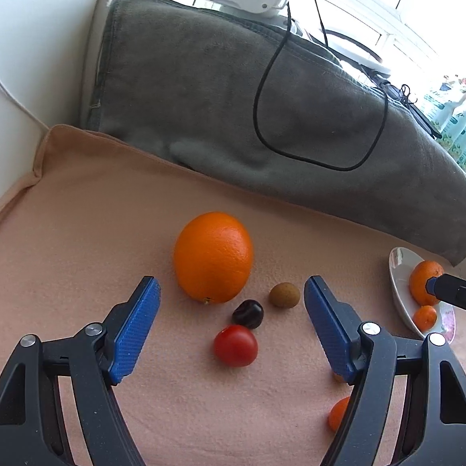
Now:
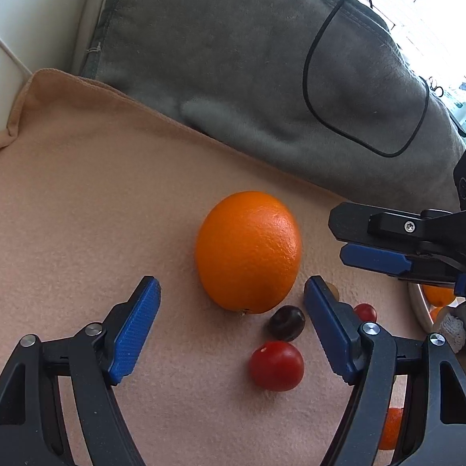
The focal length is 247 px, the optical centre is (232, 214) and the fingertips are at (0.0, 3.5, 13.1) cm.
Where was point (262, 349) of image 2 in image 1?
[222, 331]
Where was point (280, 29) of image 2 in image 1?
[237, 75]
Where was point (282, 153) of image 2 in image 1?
[253, 178]
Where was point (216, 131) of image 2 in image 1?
[198, 165]
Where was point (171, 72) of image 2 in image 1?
[158, 119]
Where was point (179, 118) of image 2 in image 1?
[167, 156]
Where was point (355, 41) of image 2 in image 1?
[301, 74]
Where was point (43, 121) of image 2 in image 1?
[61, 165]
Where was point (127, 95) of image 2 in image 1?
[125, 142]
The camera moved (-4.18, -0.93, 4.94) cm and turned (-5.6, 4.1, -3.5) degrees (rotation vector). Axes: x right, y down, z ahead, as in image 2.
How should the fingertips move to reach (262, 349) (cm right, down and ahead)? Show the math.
Match in image 1: (222, 331)
Lens distortion: too large to triangulate
Depth by eye ≈ 12.6 cm
Right of the camera ≈ 1.7 cm
Down from the camera ≈ 7.8 cm
From the fingertips = (right, down, depth) - fingertips = (1.7, 7.8, 12.6) - (0.0, 3.5, 13.1) = (1.7, 4.3, -0.5) cm
Between the fingers? no
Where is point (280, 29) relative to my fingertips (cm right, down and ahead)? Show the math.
Match in image 1: (237, 75)
Lens distortion: too large to triangulate
Depth by eye ≈ 16.2 cm
Right of the camera ≈ 4.1 cm
Down from the camera ≈ -15.7 cm
From the fingertips = (right, down, depth) - fingertips = (4.1, -15.7, 16.2) - (0.0, 3.5, 13.1) = (4.1, -19.2, 3.1) cm
Between the fingers? no
